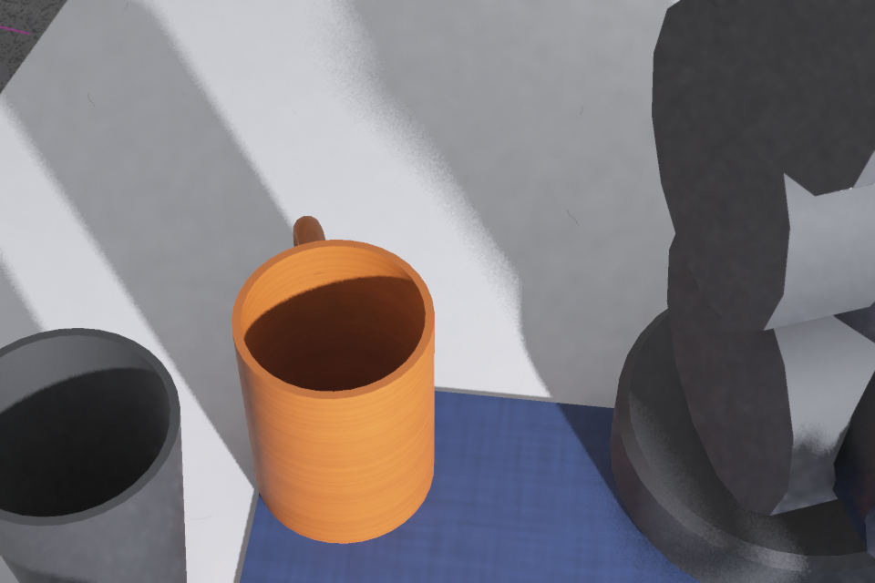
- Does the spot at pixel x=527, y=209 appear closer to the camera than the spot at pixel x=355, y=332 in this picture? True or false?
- False.
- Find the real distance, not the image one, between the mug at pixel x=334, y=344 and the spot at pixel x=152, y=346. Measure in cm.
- Approximately 8.8 centimeters.
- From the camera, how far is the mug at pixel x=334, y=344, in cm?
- Approximately 57.8 centimeters.
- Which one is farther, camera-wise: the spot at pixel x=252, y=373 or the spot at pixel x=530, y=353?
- The spot at pixel x=530, y=353.
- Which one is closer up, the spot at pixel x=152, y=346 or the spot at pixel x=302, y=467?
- The spot at pixel x=302, y=467.
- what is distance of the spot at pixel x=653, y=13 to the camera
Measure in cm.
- Approximately 74.9 centimeters.
